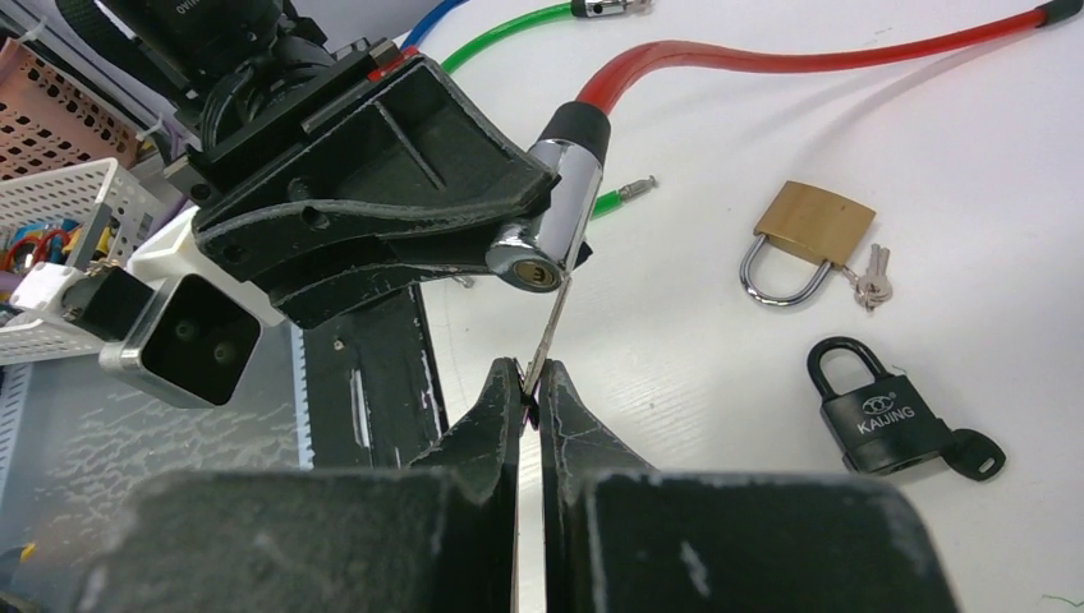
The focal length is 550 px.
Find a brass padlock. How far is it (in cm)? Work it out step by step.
Position in the image: (814, 224)
Edge pixels: (764, 303), (833, 194)
Span in the image = sqrt((833 - 764)**2 + (303 - 194)**2) = 129 px
Real span ~ 9.7 cm
Depth = focal length * real span / span in the image = 550 * 9.7 / 129 = 41.4 cm
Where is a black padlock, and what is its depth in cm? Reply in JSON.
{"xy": [890, 433], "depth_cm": 31.6}
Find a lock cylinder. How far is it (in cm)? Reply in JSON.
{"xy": [532, 254], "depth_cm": 14.7}
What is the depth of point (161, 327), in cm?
19.9
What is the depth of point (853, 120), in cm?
44.3
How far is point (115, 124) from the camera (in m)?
0.721
